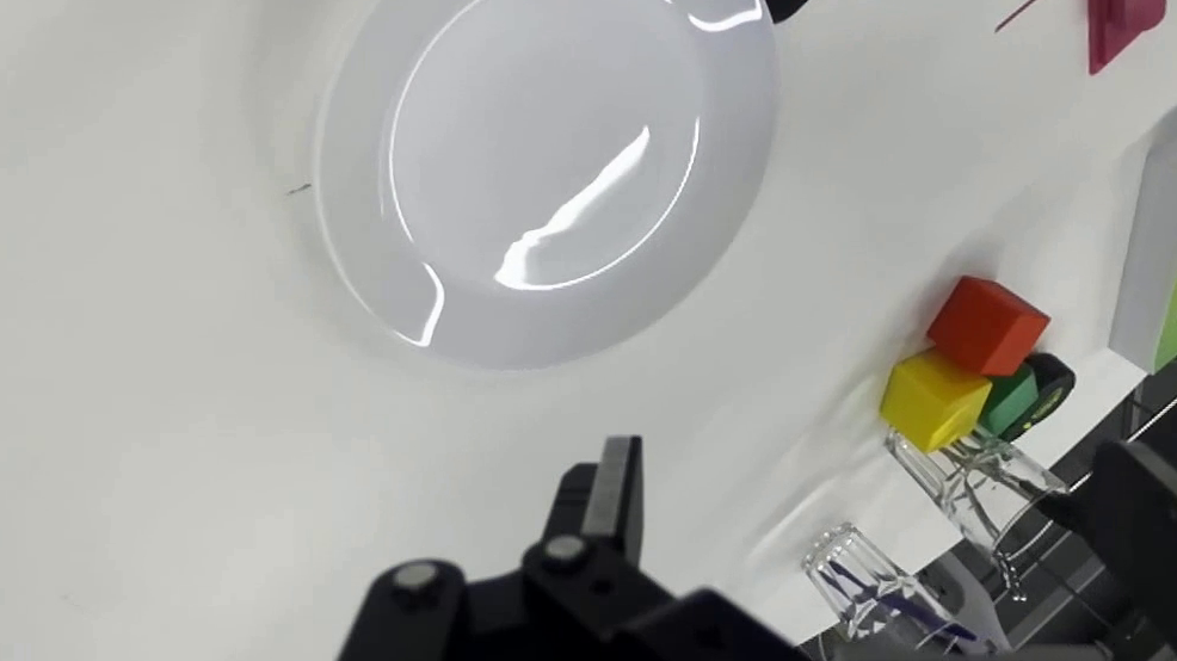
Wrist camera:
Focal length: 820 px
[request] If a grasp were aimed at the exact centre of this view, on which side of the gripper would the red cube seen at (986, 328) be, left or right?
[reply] right
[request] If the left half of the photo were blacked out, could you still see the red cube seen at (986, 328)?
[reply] yes
